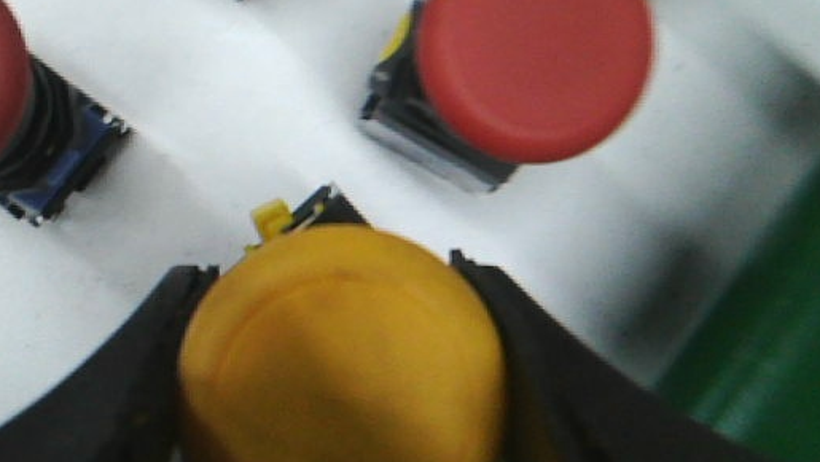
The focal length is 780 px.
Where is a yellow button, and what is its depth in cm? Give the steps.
Position in the image: (344, 364)
Endpoints: (182, 391), (505, 391)
Apparent span = 505 - 182 = 323 px
Real span ≈ 3.9 cm
Distance = focal length × real span / apparent span = 780 × 3.9 / 323 = 9.4 cm
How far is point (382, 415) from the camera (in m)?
0.090
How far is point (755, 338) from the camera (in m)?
0.130
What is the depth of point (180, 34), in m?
0.196
